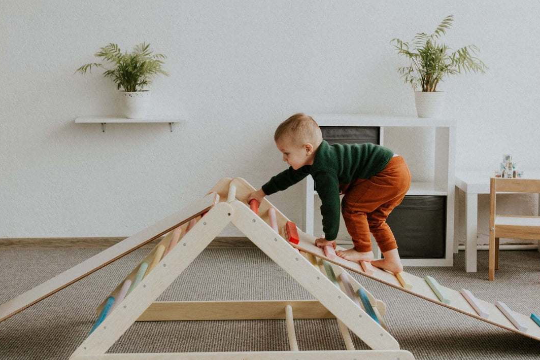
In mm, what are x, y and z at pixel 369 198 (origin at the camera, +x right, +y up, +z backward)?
(407, -74, -2404)

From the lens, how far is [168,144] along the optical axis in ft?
12.0

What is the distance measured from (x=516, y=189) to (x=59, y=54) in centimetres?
275

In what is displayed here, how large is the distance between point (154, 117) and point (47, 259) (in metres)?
1.05

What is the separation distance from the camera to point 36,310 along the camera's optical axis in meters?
2.65

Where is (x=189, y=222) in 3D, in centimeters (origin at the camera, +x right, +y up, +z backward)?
(-33, -17, -237)

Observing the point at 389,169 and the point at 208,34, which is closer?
the point at 389,169

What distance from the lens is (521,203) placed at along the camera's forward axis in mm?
3673

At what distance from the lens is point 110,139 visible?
3.66 metres

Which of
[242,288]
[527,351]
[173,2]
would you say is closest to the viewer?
[527,351]

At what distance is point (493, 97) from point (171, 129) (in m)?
2.02

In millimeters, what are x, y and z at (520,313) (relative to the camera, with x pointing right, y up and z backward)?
(1122, -596, -2640)

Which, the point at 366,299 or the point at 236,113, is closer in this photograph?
the point at 366,299

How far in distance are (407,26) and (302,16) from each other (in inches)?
25.5

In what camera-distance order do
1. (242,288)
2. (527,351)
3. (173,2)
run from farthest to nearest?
(173,2) > (242,288) > (527,351)

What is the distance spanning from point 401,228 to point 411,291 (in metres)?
1.22

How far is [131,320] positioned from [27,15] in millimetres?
2353

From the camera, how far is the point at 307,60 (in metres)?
3.59

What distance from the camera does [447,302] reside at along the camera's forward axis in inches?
85.2

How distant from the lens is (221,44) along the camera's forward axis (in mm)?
3572

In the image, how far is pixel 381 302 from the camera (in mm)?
2525

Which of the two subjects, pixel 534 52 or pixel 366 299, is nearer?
pixel 366 299

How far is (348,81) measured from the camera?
3.61 metres
